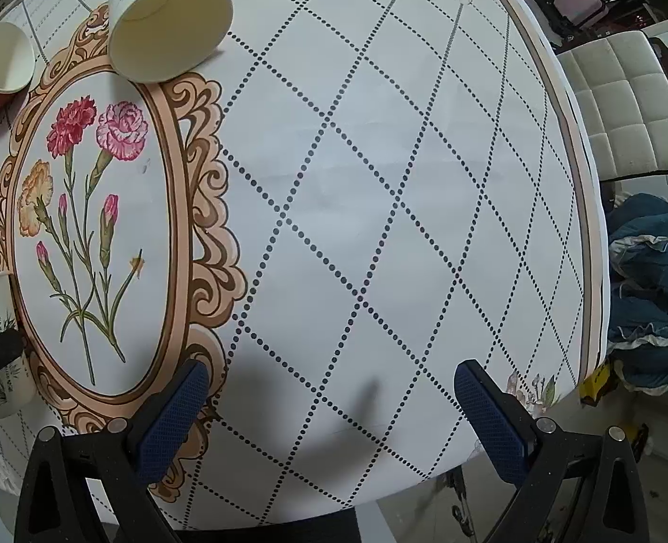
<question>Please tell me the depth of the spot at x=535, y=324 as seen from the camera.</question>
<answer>202 mm</answer>
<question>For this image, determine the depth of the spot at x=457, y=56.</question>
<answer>174 mm</answer>
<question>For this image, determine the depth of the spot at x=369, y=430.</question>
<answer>174 mm</answer>
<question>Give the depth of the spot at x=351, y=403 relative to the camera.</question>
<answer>170 mm</answer>
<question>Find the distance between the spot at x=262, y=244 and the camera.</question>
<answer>154 mm</answer>
